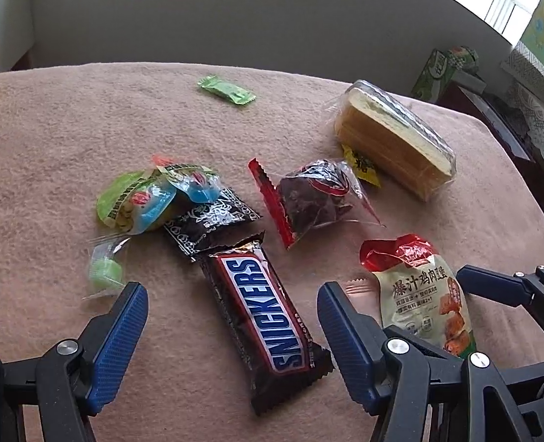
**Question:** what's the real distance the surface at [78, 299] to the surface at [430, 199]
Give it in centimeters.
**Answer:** Straight line: 26 cm.

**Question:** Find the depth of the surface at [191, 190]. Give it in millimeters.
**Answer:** 150 mm.

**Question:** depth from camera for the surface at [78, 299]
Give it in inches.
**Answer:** 5 in or so.

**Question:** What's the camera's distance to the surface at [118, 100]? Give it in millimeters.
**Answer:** I'd estimate 204 mm.

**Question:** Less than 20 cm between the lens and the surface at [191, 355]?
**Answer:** yep

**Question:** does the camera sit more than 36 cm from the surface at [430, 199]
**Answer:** nope

